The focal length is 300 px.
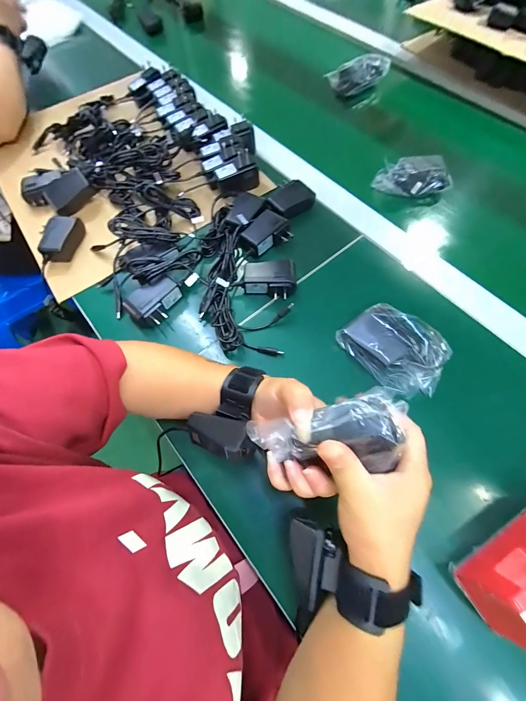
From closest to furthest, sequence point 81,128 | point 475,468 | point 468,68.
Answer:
point 475,468 → point 81,128 → point 468,68

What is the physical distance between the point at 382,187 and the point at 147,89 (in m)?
0.489

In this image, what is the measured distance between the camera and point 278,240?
0.447 meters

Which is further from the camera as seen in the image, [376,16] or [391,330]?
[376,16]

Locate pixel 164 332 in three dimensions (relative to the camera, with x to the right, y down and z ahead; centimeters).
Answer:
(-13.6, -2.5, 41.4)

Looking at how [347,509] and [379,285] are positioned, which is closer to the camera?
[347,509]

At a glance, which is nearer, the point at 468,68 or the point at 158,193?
the point at 158,193

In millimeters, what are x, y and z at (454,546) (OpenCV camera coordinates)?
(190, 195, 297)

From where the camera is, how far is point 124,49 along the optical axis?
2.628 ft

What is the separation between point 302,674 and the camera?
0.766 ft

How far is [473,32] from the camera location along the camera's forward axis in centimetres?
58.2

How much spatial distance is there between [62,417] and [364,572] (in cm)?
24.4

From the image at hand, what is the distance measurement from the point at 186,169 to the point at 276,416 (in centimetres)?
46.2

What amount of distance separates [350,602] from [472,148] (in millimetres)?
855

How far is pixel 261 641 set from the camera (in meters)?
0.325

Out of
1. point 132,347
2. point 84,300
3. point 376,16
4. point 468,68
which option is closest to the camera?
point 132,347

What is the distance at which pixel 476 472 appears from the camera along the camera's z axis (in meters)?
0.371

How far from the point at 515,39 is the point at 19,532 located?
3.241ft

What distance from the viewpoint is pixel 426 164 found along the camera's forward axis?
489 mm

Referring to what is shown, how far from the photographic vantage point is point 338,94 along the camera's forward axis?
65.6cm

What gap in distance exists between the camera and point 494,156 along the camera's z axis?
622 millimetres

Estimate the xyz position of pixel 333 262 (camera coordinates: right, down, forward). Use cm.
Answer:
(10.7, -13.3, 45.3)

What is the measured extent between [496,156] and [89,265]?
0.814m
